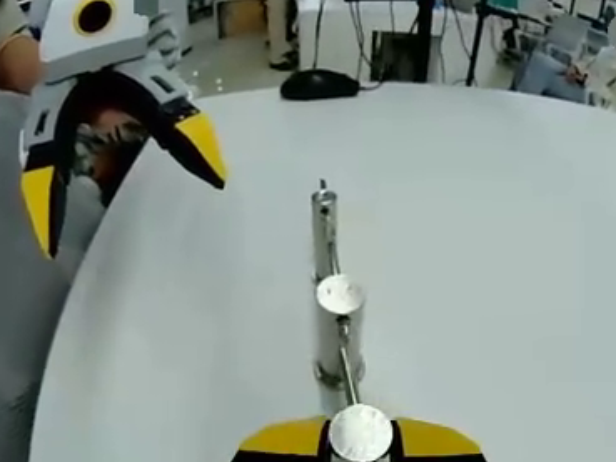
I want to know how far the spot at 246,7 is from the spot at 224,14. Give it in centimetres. ~39.7 cm
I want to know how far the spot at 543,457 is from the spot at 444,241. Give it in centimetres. ~16.4 cm
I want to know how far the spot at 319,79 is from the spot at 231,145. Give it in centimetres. ~17.7 cm
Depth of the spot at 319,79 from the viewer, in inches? ~18.3 in
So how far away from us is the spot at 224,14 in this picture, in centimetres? ~444.6 cm
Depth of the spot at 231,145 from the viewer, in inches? ~14.8 in
